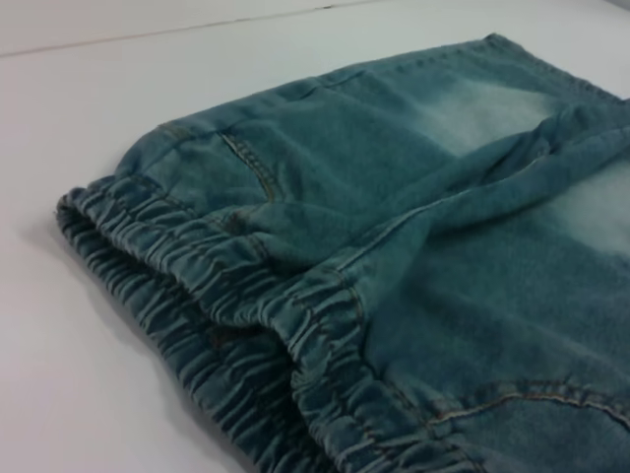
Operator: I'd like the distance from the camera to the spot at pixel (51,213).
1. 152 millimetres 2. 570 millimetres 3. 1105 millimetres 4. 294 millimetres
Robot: 4.
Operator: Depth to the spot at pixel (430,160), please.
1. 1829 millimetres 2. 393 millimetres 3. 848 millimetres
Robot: 2.
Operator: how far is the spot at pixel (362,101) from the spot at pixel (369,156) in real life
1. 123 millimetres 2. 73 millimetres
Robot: 2.
